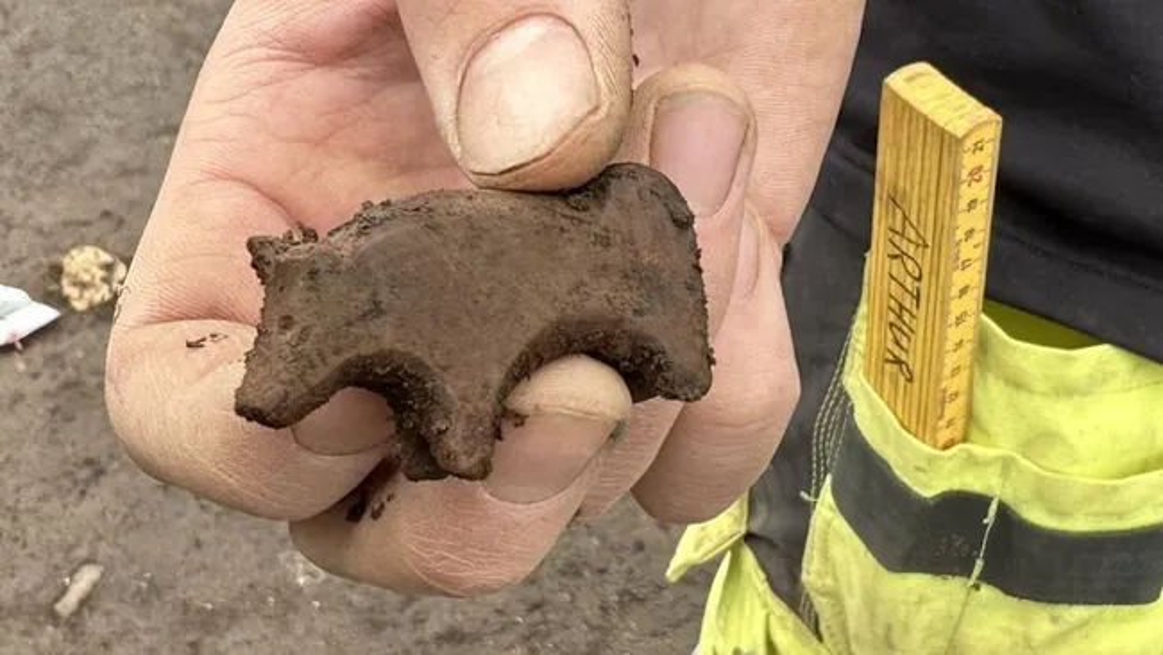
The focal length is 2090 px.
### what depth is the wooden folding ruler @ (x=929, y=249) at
Close to 27.6 inches.

